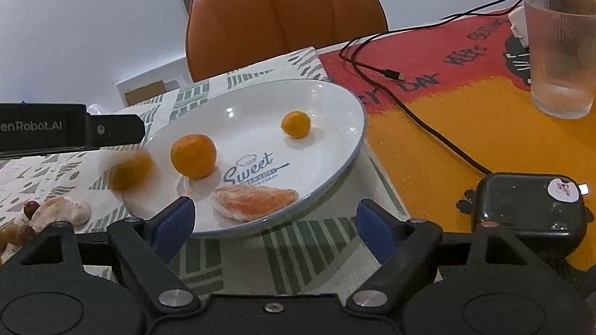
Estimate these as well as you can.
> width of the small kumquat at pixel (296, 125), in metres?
0.027 metres.
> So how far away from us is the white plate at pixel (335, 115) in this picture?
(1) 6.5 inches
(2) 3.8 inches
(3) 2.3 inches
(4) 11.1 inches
(4)
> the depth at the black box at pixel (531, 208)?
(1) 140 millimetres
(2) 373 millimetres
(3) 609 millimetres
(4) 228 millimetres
(1)
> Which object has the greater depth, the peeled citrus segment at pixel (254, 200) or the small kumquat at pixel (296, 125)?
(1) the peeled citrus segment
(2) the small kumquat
(2)
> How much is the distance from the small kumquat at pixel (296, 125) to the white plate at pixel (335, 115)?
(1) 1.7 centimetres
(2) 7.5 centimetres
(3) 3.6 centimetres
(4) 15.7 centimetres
(3)
